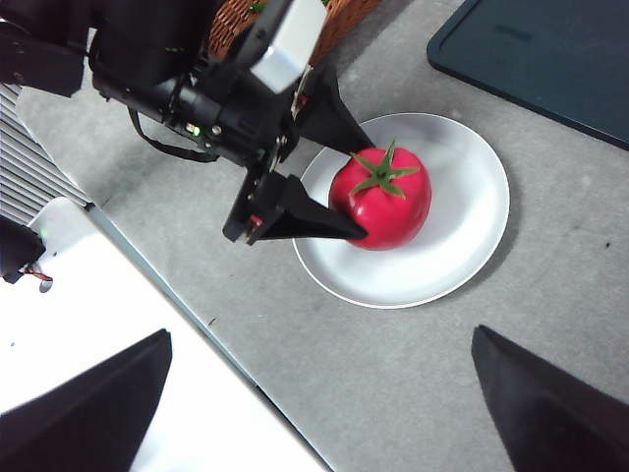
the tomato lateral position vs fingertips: right: 4.4 centimetres
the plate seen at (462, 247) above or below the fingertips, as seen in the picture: above
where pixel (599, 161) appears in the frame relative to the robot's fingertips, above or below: above
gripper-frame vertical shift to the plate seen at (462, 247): down: 6.7 centimetres
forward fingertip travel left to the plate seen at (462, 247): 22.5 centimetres
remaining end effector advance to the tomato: 20.3 centimetres
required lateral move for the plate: right
